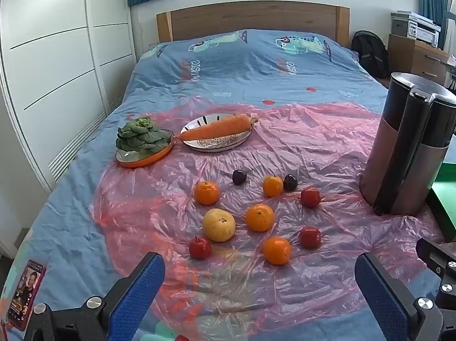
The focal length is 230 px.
Jaw opening for the yellow pear-like fruit, in cm? Digits only.
5.1
Which has the lower depth value, the carrot or the yellow pear-like fruit?
yellow pear-like fruit
please estimate depth for the pink plastic sheet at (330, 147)
Answer in cm. Digits only.
49.2
